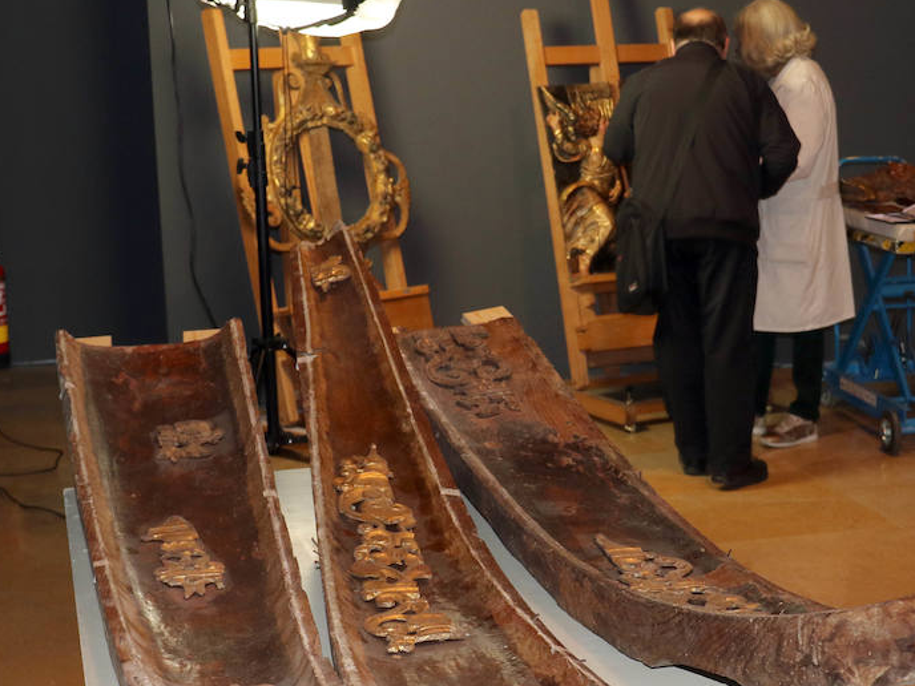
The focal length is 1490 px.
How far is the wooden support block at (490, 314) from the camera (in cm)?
409.0
